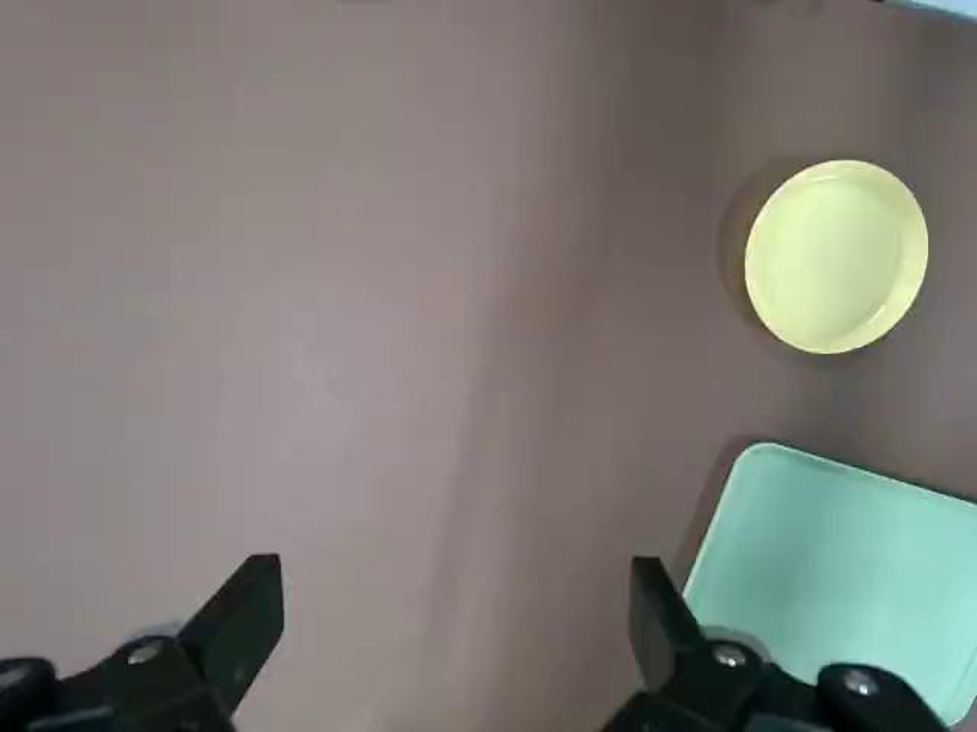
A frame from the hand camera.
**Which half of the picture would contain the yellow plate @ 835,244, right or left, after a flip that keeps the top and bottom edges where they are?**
Left.

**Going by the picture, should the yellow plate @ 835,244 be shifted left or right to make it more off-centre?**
Right.

